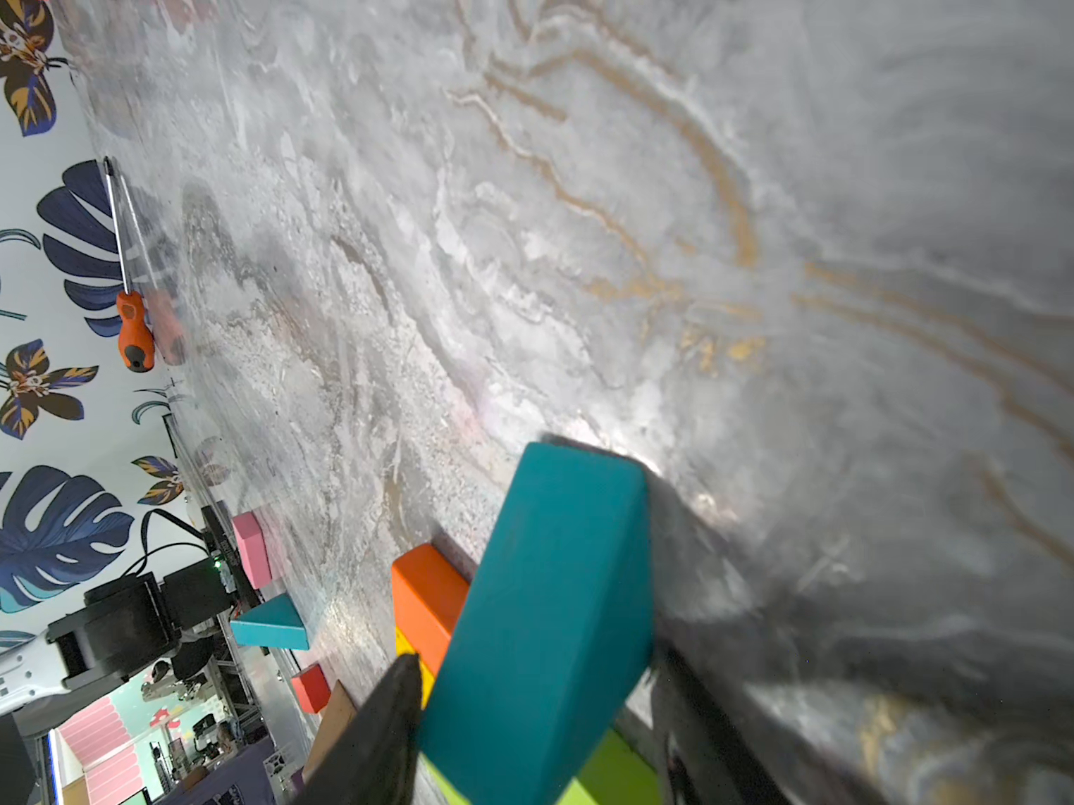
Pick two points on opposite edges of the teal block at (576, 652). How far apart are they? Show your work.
True size ≈ 3.6 cm
Opposite edges: (463, 610), (640, 676)
Apparent size = sqrt((640 - 463)^2 + (676 - 610)^2) = 189 px
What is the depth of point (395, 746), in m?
0.07
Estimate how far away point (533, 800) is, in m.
0.07
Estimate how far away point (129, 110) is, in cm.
28.6
